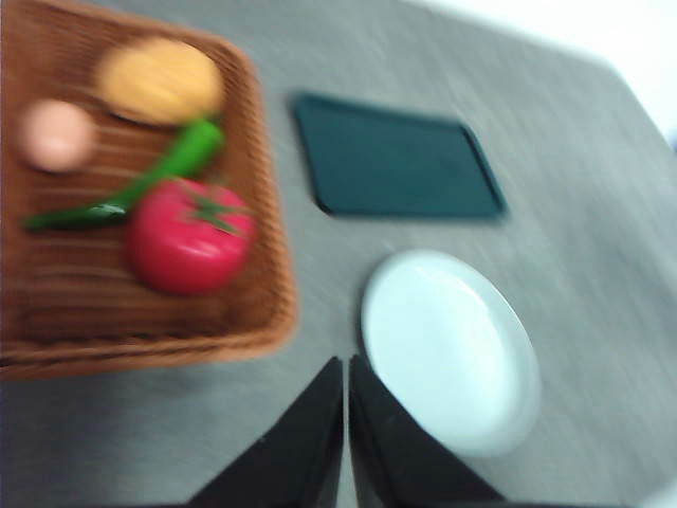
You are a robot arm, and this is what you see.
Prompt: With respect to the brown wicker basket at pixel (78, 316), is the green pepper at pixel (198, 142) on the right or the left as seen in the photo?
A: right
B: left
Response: A

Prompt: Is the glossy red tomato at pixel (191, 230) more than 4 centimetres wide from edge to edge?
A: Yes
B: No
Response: A

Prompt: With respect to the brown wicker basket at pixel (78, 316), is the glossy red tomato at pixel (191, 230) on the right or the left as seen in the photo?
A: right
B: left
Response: A

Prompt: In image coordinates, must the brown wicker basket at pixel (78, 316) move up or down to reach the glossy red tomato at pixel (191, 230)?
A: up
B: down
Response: A

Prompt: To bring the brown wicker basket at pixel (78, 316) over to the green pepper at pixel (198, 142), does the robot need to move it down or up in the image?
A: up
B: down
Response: A

